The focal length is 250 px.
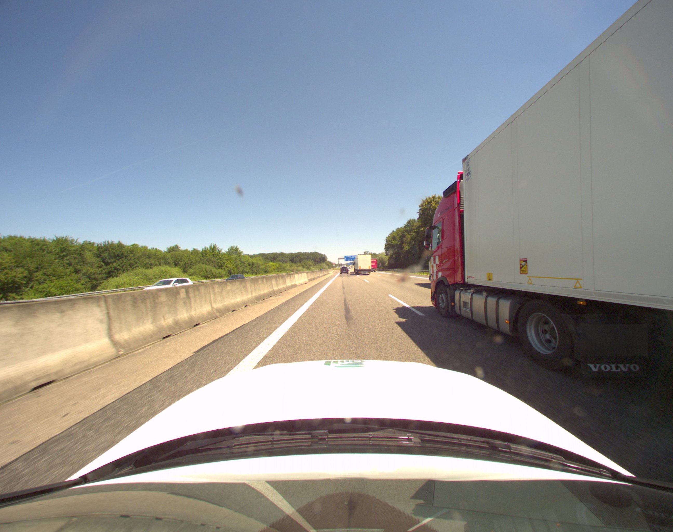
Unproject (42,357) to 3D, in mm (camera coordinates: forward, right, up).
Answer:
(3599, -4270, -1305)

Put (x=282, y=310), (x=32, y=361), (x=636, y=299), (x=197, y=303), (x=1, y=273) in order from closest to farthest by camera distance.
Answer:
(x=636, y=299), (x=32, y=361), (x=197, y=303), (x=282, y=310), (x=1, y=273)

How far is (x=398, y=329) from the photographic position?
19.6ft

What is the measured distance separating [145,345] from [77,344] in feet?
3.84

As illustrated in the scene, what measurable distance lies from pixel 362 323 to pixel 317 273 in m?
32.8

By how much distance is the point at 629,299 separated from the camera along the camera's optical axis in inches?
99.0

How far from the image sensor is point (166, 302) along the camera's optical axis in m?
6.16

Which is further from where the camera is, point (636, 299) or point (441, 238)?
point (441, 238)

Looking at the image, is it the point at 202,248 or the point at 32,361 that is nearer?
the point at 32,361

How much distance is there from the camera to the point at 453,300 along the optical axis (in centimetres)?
673

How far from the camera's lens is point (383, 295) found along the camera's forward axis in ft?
43.7

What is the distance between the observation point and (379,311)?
8648mm

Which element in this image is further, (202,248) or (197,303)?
(202,248)

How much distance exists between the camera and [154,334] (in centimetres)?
555

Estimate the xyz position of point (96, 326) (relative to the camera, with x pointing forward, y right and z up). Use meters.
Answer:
(4.39, -4.27, -1.07)

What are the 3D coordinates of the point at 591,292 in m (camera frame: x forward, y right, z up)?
(2.92, 2.90, -0.32)

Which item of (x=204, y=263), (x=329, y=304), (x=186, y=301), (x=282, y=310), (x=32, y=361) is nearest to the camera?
(x=32, y=361)

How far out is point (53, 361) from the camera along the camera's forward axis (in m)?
3.68

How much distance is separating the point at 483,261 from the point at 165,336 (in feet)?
23.6

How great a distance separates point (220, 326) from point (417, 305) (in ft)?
22.6

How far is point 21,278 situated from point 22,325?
4873cm

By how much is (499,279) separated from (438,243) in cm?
287

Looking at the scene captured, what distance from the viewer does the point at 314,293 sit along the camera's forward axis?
15260 mm
